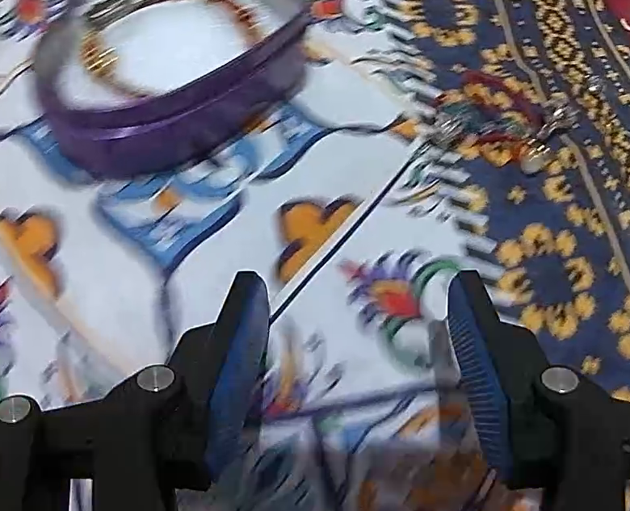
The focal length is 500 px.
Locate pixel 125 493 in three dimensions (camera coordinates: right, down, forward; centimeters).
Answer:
(-2.6, 3.4, 5.9)

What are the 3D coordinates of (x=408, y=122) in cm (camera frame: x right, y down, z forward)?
(3.6, -5.1, 18.5)

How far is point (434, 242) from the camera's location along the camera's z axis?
6.37 inches

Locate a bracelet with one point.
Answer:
(164, 28)

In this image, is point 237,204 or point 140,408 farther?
point 237,204

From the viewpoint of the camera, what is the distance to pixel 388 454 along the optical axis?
0.395 feet

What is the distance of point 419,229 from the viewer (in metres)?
0.164

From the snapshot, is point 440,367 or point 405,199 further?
point 405,199

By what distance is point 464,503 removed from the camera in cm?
11.3

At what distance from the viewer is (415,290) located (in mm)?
153

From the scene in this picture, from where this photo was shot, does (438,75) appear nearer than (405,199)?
No

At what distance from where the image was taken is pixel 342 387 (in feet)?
0.420

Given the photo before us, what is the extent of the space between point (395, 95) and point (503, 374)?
0.137 meters

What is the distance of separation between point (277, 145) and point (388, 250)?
53 mm

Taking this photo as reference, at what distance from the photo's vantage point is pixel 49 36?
0.138 m

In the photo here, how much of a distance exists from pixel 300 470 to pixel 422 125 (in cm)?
13.3

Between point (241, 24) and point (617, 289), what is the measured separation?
171 millimetres

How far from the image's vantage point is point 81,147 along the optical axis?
0.144 meters
